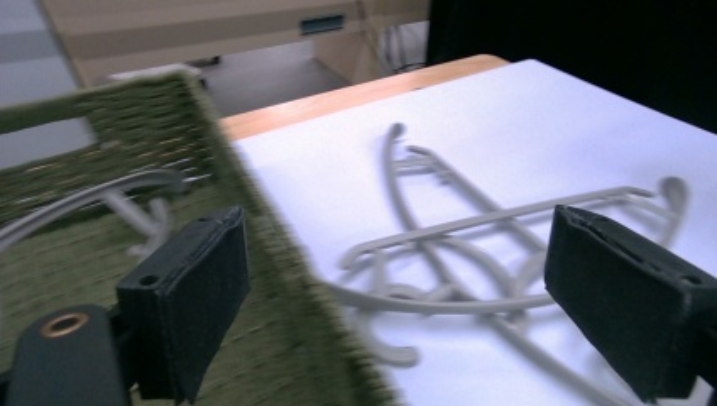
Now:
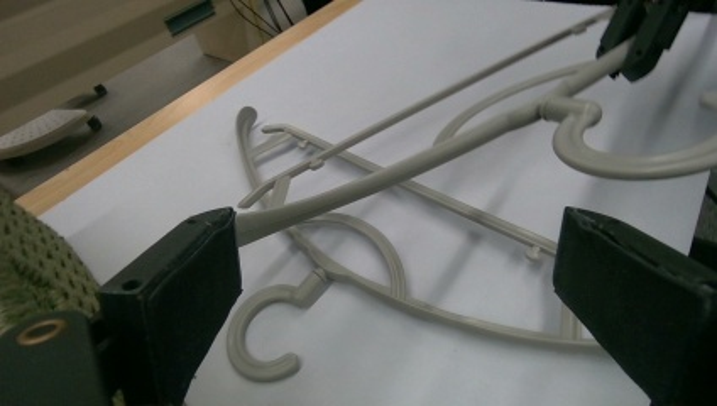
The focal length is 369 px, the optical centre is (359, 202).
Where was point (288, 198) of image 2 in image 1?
[422, 214]
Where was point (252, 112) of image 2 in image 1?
[401, 129]
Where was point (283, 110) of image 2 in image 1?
[424, 136]
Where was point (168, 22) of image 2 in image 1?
[303, 23]
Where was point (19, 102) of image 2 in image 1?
[162, 48]
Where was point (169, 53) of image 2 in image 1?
[284, 47]
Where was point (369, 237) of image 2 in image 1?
[495, 274]
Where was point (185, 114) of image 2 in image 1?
[329, 108]
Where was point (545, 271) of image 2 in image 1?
hidden
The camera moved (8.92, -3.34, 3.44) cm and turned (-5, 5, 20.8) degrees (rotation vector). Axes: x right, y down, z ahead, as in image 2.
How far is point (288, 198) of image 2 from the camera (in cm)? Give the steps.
In image 1: (422, 214)
Lens distortion: small
Corrected for the turn = (422, 214) rotated by (5, -5, -20.8) degrees = (384, 165)
Disparity in x = 384 - 288 = 96 px
Pixels from centre = 384 - 359 = 25 px
Depth = (focal length * move right - pixels from centre * move ahead) / disparity = (369 * 8.92 - 25 * 3.44) / 96 = (3291.48 - 86) / 96 = 3205.48 / 96 = 33.4 cm
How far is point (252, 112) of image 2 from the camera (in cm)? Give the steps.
In image 1: (401, 129)
Lens distortion: small
Corrected for the turn = (401, 129) rotated by (5, -5, -20.8) degrees = (335, 91)
Disparity in x = 335 - 252 = 83 px
Pixels from centre = 335 - 359 = -24 px
Depth = (focal length * move right - pixels from centre * move ahead) / disparity = (369 * 8.92 - (-24) * 3.44) / 83 = (3291.48 - (-82.56)) / 83 = 3374.04 / 83 = 40.7 cm
